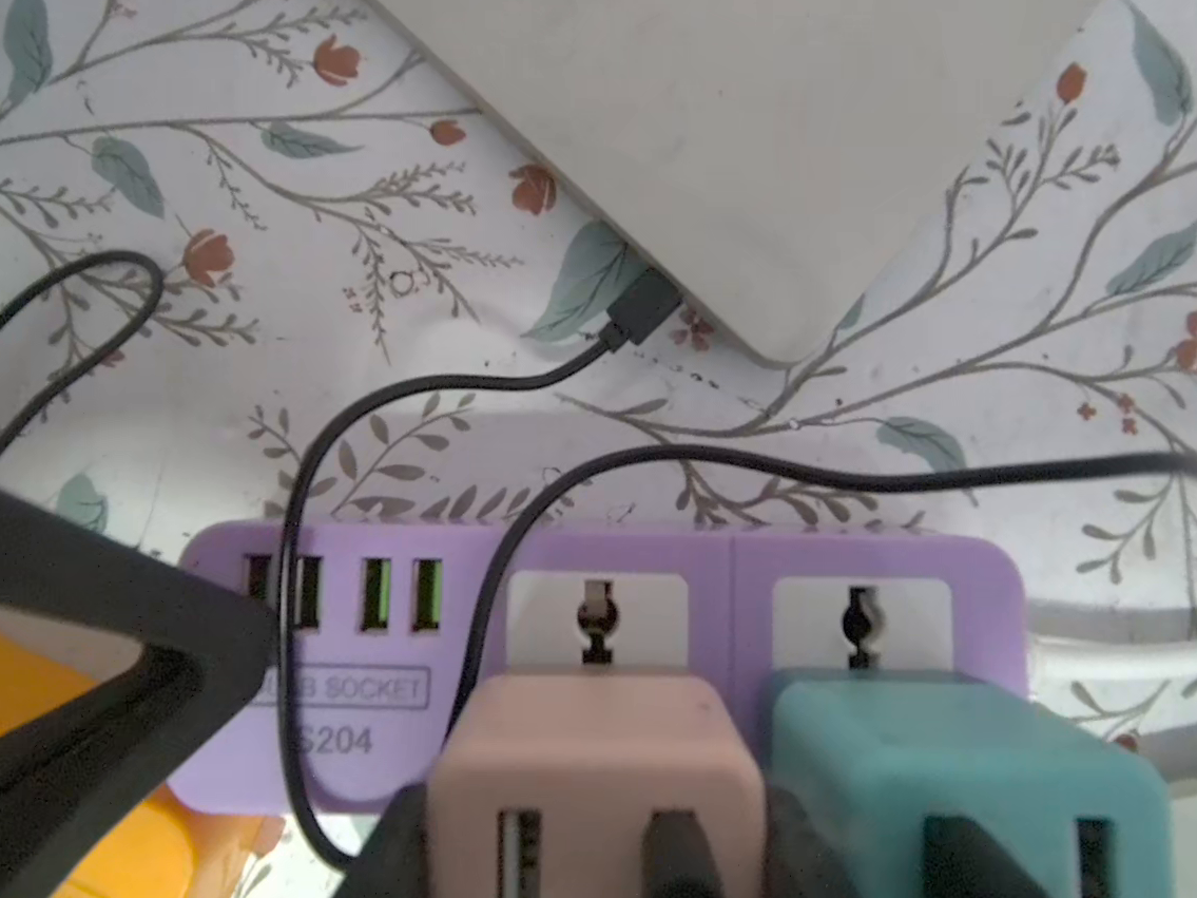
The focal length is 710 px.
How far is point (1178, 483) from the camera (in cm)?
17.0
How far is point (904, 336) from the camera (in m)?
0.17
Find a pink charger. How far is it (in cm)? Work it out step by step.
Pixel: (579, 751)
Opposite edges: (426, 829), (765, 829)
Apparent size = 765 - 426 = 339 px
True size ≈ 4.0 cm
Depth = focal length × true size / apparent size = 710 × 4.0 / 339 = 8.4 cm
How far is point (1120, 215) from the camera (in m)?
0.17
